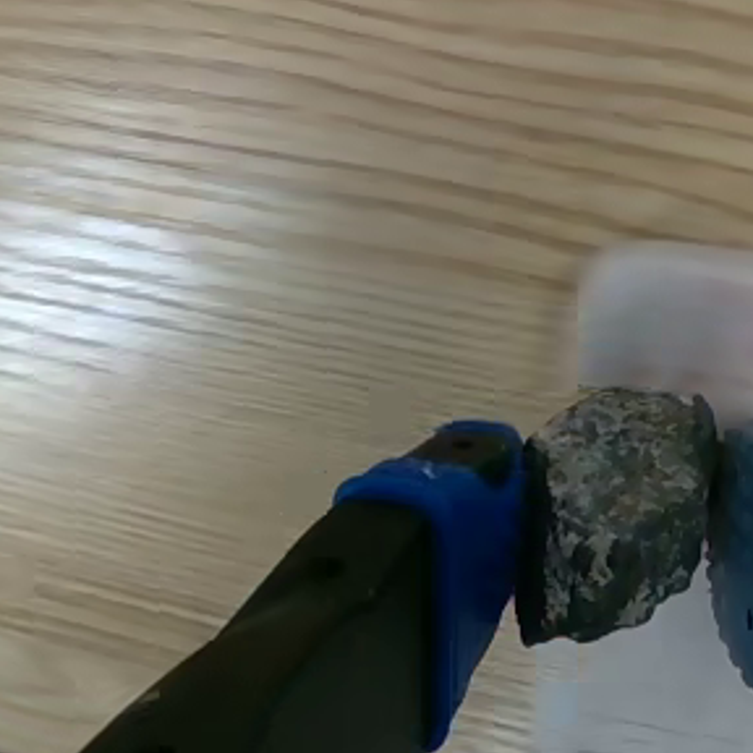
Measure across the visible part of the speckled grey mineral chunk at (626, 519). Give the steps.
Real size ≈ 2.2 cm
Opposite edges: (527, 513), (704, 525)
Apparent size = √((704 - 527)² + (525 - 513)²) = 177 px
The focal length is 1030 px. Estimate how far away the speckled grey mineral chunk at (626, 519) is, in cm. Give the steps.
Depth = focal length × real size / apparent size = 1030 × 2.2 / 177 = 12.8 cm
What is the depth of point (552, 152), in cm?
11.2
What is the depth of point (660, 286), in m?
0.104
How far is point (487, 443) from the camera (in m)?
0.127
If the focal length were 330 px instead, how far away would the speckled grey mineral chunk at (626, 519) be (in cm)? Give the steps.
Depth = focal length × real size / apparent size = 330 × 2.2 / 177 = 4.1 cm
